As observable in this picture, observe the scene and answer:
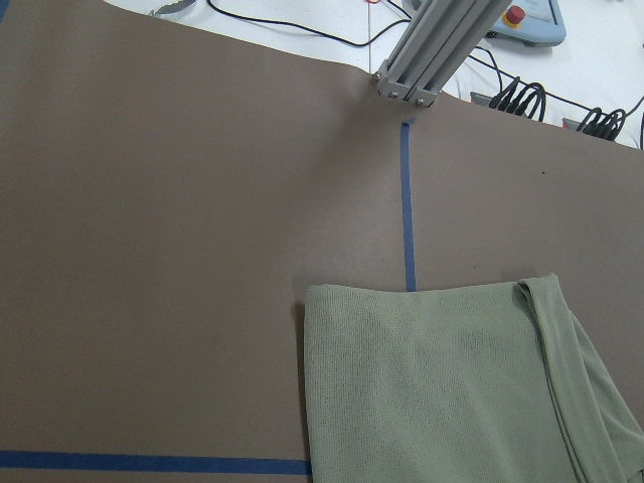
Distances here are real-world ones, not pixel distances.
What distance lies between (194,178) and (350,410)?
0.237 metres

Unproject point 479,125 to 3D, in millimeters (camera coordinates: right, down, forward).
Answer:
(186, -141, 555)

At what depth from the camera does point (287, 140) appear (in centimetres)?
45.9

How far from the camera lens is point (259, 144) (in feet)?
1.468

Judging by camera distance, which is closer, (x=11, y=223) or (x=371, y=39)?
(x=11, y=223)

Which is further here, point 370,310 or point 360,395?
point 370,310

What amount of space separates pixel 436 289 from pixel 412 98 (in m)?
0.217

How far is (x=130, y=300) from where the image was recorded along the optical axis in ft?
1.172

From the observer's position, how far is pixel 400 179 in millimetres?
487

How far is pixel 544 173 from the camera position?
22.10 inches

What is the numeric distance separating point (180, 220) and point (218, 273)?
0.055 m

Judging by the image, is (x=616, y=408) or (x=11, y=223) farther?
(x=616, y=408)

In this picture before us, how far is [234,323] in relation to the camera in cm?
37.6

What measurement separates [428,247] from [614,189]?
301mm

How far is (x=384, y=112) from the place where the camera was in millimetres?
514

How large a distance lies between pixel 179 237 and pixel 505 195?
356 millimetres

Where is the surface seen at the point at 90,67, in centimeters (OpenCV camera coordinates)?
(-20.9, -15.9, 42.1)

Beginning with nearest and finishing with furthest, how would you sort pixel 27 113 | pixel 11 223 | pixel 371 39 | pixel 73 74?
1. pixel 11 223
2. pixel 27 113
3. pixel 73 74
4. pixel 371 39

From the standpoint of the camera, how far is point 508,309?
0.467 m

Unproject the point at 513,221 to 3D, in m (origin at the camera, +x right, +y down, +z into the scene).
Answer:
(0.211, -0.025, 0.516)

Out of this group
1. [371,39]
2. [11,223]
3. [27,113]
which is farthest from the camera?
[371,39]

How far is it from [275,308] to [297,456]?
0.115m

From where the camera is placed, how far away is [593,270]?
0.527 m
